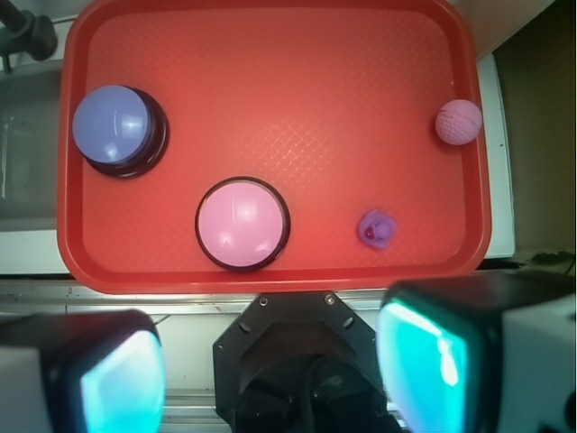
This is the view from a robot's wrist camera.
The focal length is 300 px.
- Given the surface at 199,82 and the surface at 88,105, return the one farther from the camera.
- The surface at 199,82
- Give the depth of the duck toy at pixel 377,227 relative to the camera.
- 10.6 inches
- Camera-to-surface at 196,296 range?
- 11.0 inches
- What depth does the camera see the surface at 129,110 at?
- 9.7 inches
